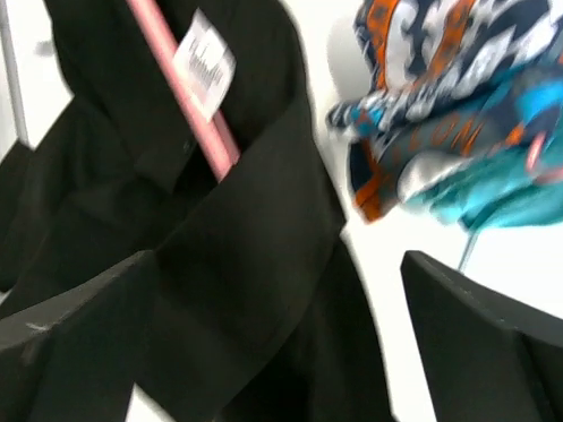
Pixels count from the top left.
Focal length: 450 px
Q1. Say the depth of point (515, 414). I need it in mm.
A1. 79

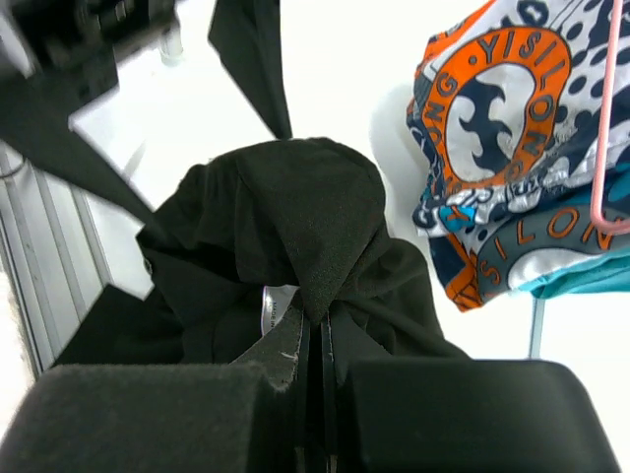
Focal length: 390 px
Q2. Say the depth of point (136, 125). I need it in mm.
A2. 453

